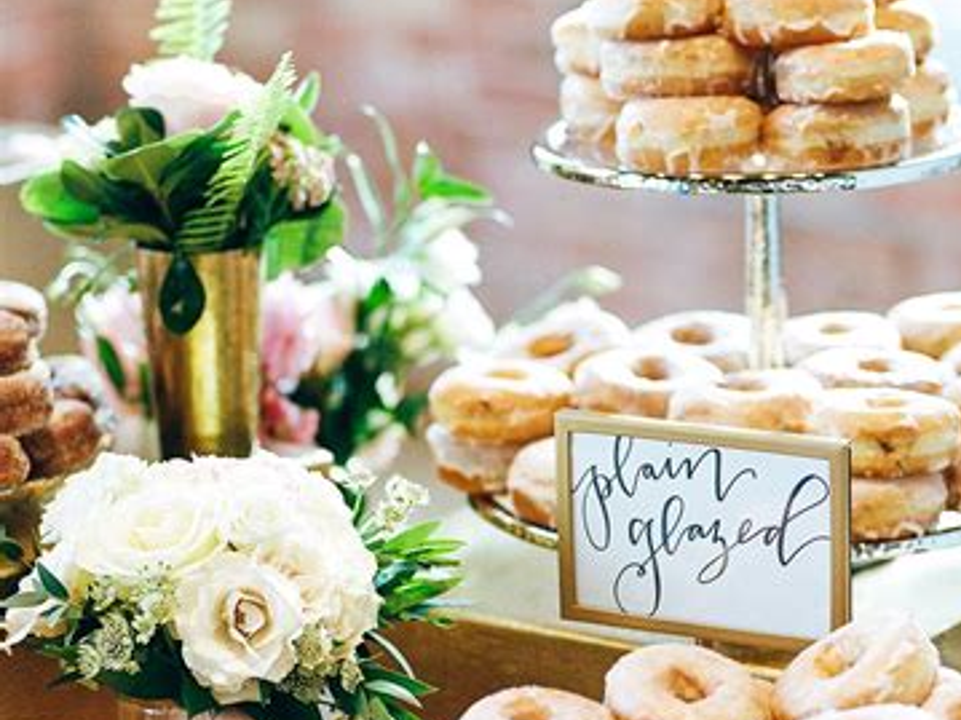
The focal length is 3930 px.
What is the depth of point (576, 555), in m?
1.830
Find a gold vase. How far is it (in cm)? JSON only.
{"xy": [204, 357], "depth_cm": 198.9}
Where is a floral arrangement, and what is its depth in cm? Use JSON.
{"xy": [199, 145], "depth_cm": 193.1}
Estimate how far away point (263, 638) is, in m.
1.729
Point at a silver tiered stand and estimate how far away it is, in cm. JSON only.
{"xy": [766, 239], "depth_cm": 202.6}
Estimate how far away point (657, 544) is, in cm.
179.7
